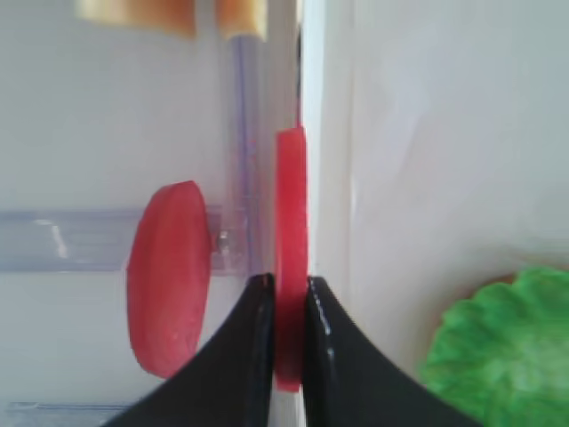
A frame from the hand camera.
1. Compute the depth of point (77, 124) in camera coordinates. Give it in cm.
21.5 cm
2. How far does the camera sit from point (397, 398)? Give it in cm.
6.4 cm
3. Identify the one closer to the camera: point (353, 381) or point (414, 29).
point (353, 381)
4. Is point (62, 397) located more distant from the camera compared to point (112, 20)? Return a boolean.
true
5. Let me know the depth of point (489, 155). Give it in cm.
20.6 cm
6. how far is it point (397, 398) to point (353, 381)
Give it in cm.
0.8 cm
